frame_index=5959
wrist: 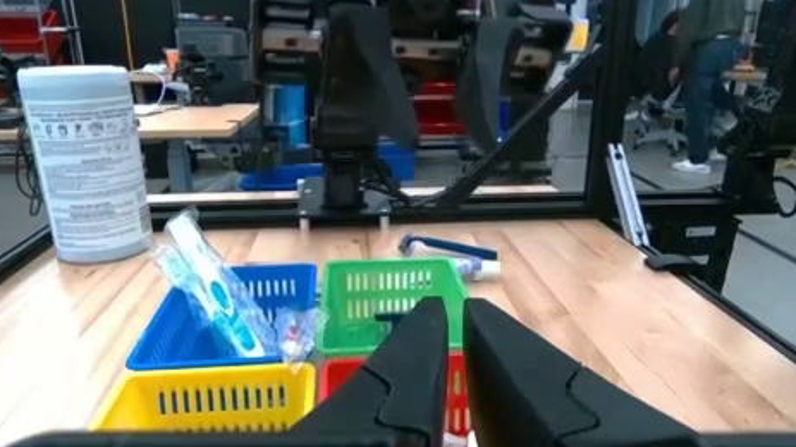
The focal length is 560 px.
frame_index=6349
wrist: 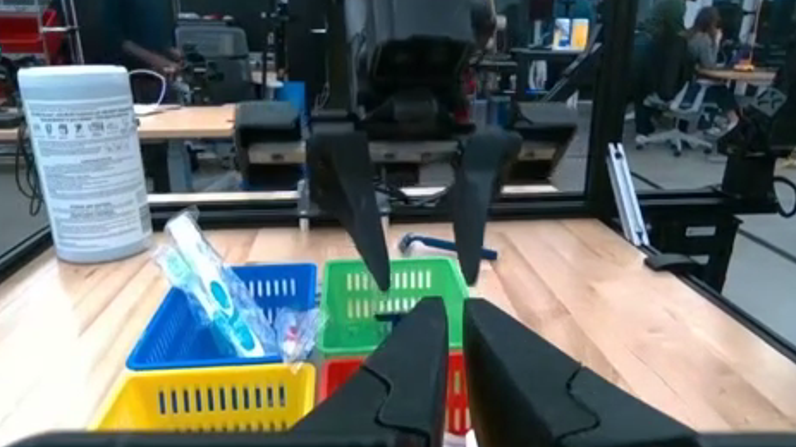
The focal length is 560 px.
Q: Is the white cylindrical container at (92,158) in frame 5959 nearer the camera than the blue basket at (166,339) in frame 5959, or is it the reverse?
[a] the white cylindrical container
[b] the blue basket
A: [b] the blue basket
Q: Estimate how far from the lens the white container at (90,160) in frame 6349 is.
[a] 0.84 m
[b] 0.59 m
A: [b] 0.59 m
